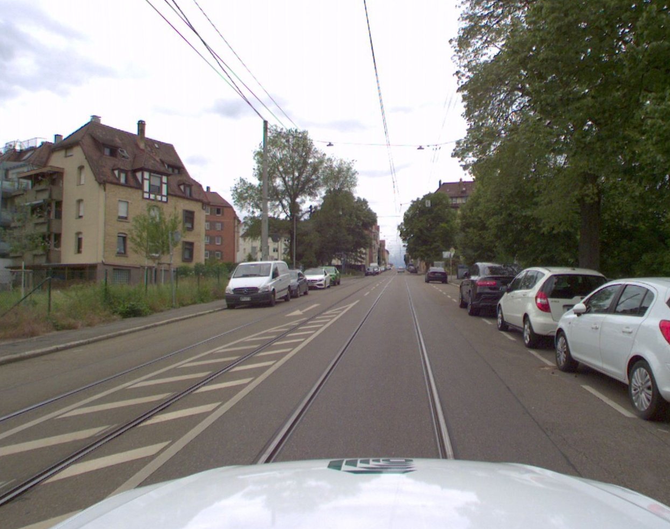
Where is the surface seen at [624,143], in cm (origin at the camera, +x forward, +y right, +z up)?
(1025, 589, 242)

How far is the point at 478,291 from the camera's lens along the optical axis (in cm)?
1534

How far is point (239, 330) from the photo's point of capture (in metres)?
12.6

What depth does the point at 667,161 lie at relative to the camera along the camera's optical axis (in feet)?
26.8

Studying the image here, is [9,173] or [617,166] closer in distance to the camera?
[617,166]

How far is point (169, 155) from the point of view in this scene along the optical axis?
57691 millimetres

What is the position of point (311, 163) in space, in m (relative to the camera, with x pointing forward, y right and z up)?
(70.96, -2.80, 13.49)

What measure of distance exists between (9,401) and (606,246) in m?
27.7

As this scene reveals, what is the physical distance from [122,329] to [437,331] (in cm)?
818

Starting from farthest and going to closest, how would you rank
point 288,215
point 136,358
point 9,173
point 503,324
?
1. point 288,215
2. point 9,173
3. point 503,324
4. point 136,358

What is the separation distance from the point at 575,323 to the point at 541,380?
1.02 metres

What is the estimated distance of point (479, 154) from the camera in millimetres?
18421

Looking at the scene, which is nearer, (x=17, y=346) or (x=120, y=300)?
(x=17, y=346)

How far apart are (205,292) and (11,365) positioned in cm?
1493

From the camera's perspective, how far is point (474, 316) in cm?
1580

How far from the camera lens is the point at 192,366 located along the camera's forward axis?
821cm

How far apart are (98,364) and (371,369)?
14.4 ft

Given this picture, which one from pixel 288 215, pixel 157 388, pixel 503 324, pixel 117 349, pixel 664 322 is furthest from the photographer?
pixel 288 215

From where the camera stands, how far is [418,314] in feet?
51.9

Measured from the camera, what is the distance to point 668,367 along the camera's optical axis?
494cm

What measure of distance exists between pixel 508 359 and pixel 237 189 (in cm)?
6755

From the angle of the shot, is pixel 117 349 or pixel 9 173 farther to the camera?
pixel 9 173

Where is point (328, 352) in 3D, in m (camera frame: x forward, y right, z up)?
(9.14, -0.07, -1.51)
